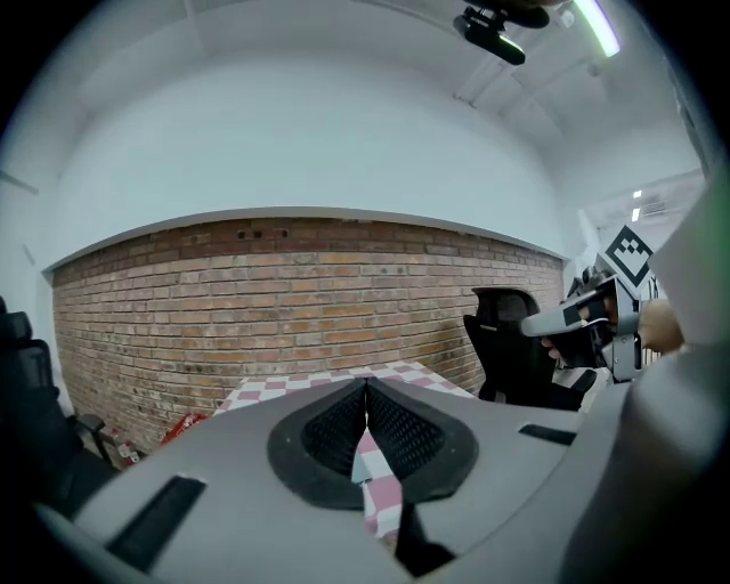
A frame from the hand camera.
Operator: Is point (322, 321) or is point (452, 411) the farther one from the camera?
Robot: point (322, 321)
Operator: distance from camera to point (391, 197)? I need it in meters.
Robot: 0.68 meters
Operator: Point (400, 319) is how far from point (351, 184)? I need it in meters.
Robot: 0.64 meters
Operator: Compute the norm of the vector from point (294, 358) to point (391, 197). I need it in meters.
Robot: 0.80 meters
